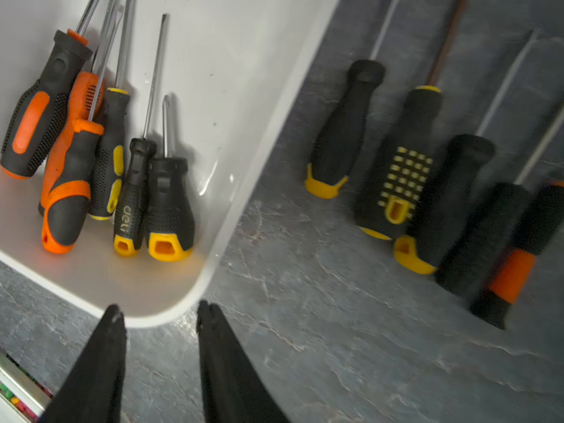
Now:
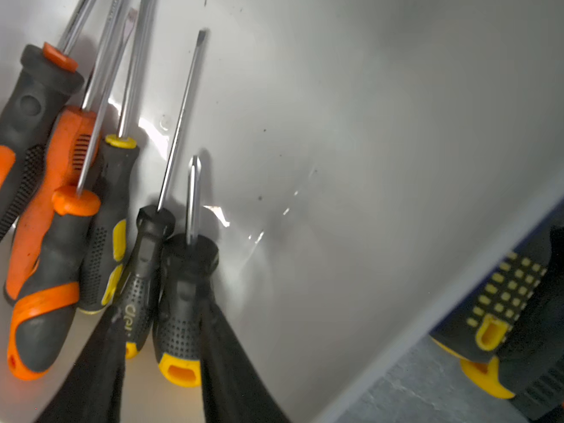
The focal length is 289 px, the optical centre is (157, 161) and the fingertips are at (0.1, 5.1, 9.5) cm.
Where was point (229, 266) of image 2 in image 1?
[198, 182]
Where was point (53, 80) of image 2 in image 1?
[74, 47]
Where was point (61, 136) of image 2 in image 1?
[78, 86]
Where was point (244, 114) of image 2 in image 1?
[196, 64]
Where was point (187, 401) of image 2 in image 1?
[169, 278]
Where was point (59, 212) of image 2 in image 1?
[77, 131]
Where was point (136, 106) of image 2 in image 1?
[126, 67]
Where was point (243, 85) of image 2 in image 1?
[193, 46]
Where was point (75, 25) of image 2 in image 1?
[85, 18]
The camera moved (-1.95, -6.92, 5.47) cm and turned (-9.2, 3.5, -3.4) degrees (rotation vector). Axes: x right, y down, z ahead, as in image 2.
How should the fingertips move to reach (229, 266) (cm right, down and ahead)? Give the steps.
Same point in image 1: (198, 182)
Lens distortion: small
Corrected for the turn = (198, 182) rotated by (9.2, -3.5, 3.4) degrees = (180, 137)
Shift in y = 137 - 266 = -129 px
Pixels from centre = 137 - 161 = -24 px
Depth = (focal length * move down - pixels from centre * move ahead) / shift = (289 * (-6.92) - (-24) * 5.47) / (-129) = (-1999.88 - (-131.28)) / (-129) = -1868.6 / (-129) = 14.5 cm
Right of the camera ~ 3.6 cm
Down from the camera ~ 4.9 cm
From the fingertips = (right, down, depth) - fingertips = (3.6, 4.9, 14.5) - (0.1, 5.1, 9.5) = (3.5, -0.2, 5.0) cm
Between the fingers? no
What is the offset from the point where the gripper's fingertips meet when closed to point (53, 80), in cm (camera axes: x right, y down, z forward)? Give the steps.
Same point in image 1: (74, 47)
Lens distortion: small, but non-square pixels can throw off triangulation
Estimated depth ~ 10.8 cm
Right of the camera ~ -3.9 cm
Down from the camera ~ -2.8 cm
From the fingertips = (right, down, depth) - fingertips = (-3.9, -2.8, 10.8) - (0.1, 5.1, 9.5) = (-4.0, -7.9, 1.3) cm
Between the fingers? no
